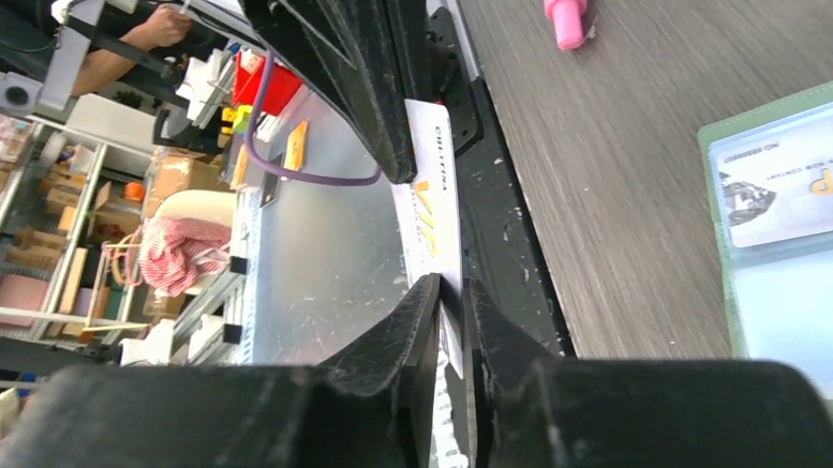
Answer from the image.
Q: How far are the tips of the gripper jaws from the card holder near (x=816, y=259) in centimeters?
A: 17.3 cm.
